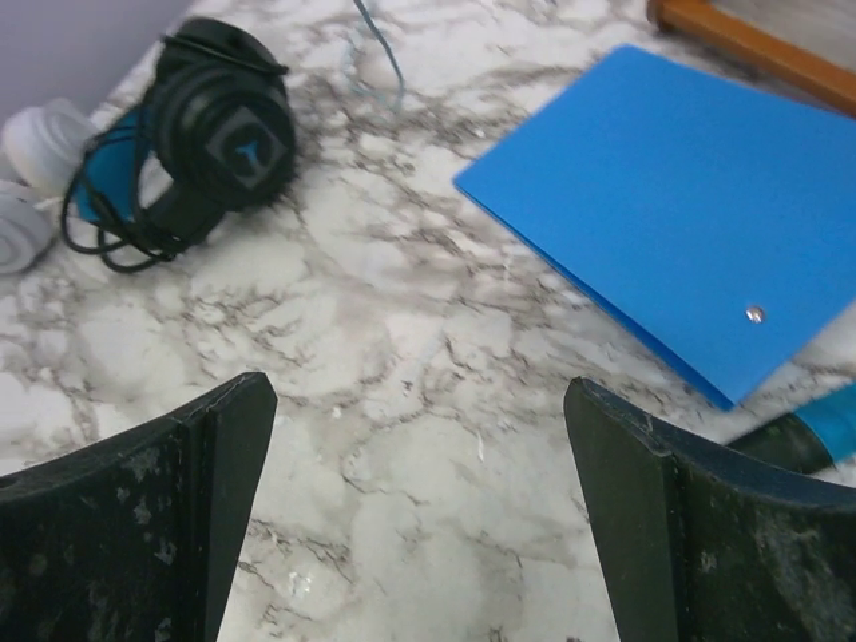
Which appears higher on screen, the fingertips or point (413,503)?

the fingertips

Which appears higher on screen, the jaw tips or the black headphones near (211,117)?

the black headphones near (211,117)

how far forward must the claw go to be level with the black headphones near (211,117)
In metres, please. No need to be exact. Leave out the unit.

0.24

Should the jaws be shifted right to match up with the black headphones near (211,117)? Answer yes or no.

no

